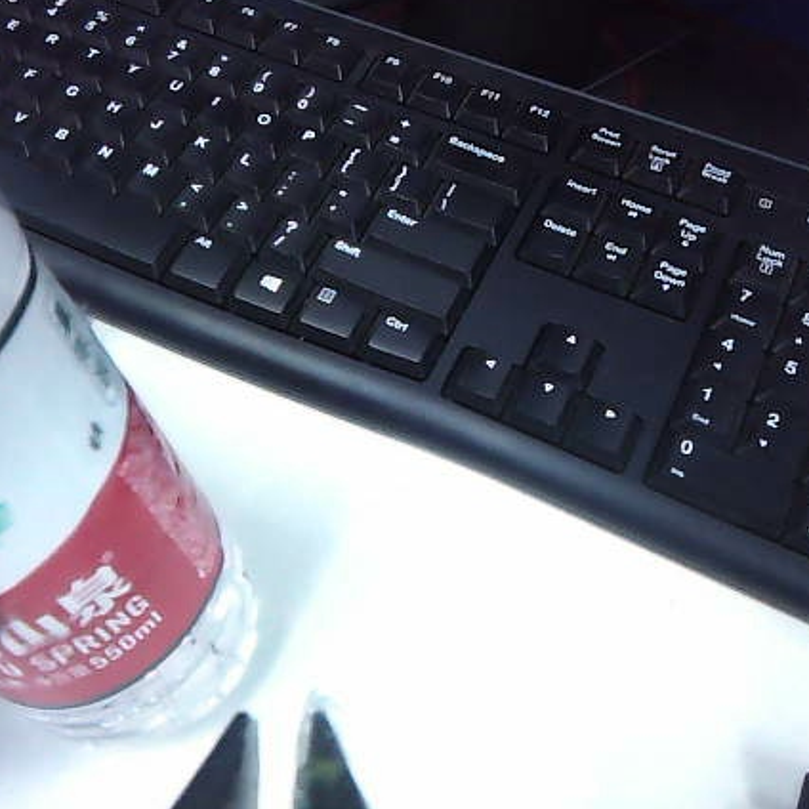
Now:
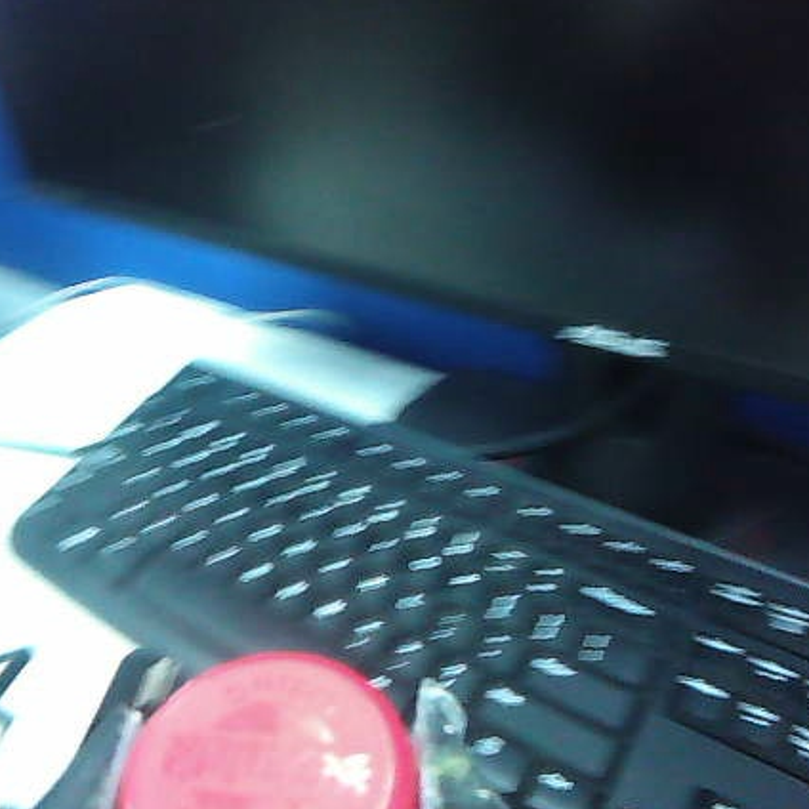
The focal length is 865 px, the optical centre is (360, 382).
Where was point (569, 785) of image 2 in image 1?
[406, 327]
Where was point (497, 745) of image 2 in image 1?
[330, 295]
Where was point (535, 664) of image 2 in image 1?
[381, 216]
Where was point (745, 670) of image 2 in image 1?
[606, 211]
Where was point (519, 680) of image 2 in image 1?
[363, 231]
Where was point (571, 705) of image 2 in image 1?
[417, 252]
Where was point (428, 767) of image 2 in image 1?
on the gripper
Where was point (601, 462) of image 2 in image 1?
[465, 1]
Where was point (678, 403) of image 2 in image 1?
out of view
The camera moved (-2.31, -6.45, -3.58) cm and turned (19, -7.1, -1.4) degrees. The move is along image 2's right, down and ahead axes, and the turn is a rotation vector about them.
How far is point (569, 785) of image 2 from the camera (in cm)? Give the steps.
Same point in image 1: (406, 327)
Lens distortion: small
Without the rotation = (406, 327) rotated by (-19, 7.1, 1.4) degrees = (517, 624)
Parallax in y = 624 - 785 = -161 px
Pixels from centre = 624 - 382 = 242 px
Depth = (focal length * move down - pixels from centre * move ahead) / parallax = (865 * (-6.45) - 242 * (-3.58)) / (-161) = (-5579.25 - (-866.36)) / (-161) = -4712.89 / (-161) = 29.3 cm
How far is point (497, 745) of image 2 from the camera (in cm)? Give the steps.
Same point in image 1: (330, 295)
Lens distortion: small
Without the rotation = (330, 295) rotated by (-19, 7.1, 1.4) degrees = (438, 587)
Parallax in y = 587 - 745 = -158 px
Pixels from centre = 587 - 382 = 205 px
Depth = (focal length * move down - pixels from centre * move ahead) / parallax = (865 * (-6.45) - 205 * (-3.58)) / (-158) = (-5579.25 - (-733.9)) / (-158) = -4845.35 / (-158) = 30.7 cm
